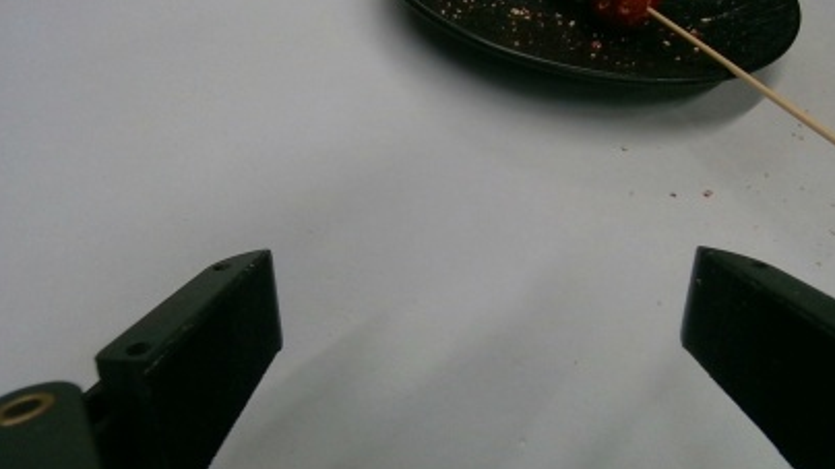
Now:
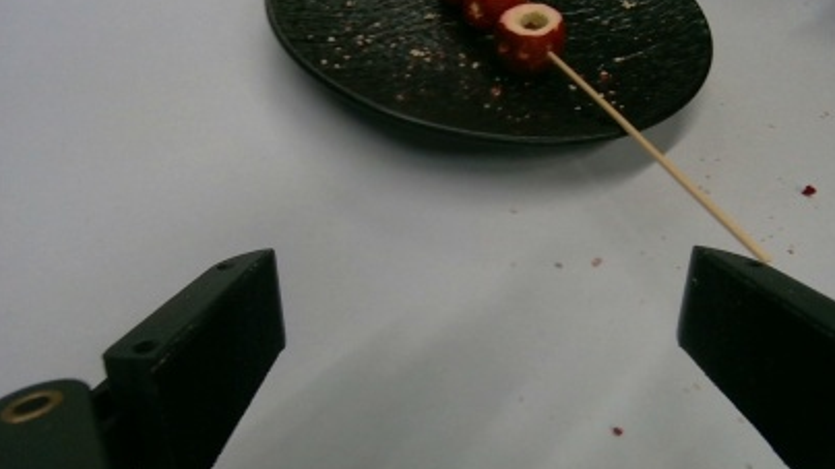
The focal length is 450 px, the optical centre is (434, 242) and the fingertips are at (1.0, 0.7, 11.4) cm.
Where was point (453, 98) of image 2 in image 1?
[560, 48]
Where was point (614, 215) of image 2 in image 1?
[718, 155]
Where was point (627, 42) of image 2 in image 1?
[711, 5]
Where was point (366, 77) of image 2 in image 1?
[478, 28]
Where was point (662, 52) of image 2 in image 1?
[748, 13]
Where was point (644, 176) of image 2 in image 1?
[741, 123]
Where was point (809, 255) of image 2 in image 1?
out of view
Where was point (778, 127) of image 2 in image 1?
out of view
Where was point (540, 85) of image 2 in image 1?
[636, 41]
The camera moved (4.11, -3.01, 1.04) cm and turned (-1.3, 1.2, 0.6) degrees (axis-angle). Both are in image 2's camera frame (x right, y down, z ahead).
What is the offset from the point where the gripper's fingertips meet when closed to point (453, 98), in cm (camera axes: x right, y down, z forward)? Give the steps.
Match in image 1: (560, 48)
Lens distortion: small
With the camera's turn undone = (560, 48) rotated by (1.3, -1.2, -0.6) degrees = (549, 36)
Shift in x = 549 - 453 = 96 px
Pixels from centre = 549 - 434 = 115 px
Depth = (focal length × move right - pixels from centre × move ahead) / shift = (450 × 4.11 - 115 × 1.04) / 96 = (1849.5 - 119.6) / 96 = 1729.9 / 96 = 18.0 cm
Right of the camera = (x - centre x) × depth / focal length = (453 - 434) × 18.0 / 450 = 0.8 cm
Down from the camera = (y - centre y) × depth / focal length = (98 - 242) × 18.0 / 450 = -5.8 cm
From the fingertips = (right, down, depth) - fingertips = (0.8, -5.8, 18.0) - (1.0, 0.7, 11.4) = (-0.2, -6.5, 6.6) cm
Between the fingers? no
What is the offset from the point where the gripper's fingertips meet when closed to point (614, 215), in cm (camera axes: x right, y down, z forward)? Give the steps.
Match in image 1: (718, 155)
Lens distortion: small
With the camera's turn undone = (718, 155) rotated by (1.3, -1.2, -0.6) degrees = (705, 143)
Shift in x = 705 - 614 = 91 px
Pixels from centre = 705 - 434 = 271 px
Depth = (focal length × move right - pixels from centre × move ahead) / shift = (450 × 4.11 - 271 × 1.04) / 91 = (1849.5 - 281.84) / 91 = 1567.66 / 91 = 17.2 cm
Right of the camera = (x - centre x) × depth / focal length = (614 - 434) × 17.2 / 450 = 6.9 cm
Down from the camera = (y - centre y) × depth / focal length = (215 - 242) × 17.2 / 450 = -1.0 cm
From the fingertips = (right, down, depth) - fingertips = (6.9, -1.0, 17.2) - (1.0, 0.7, 11.4) = (5.9, -1.7, 5.8) cm
Between the fingers? no
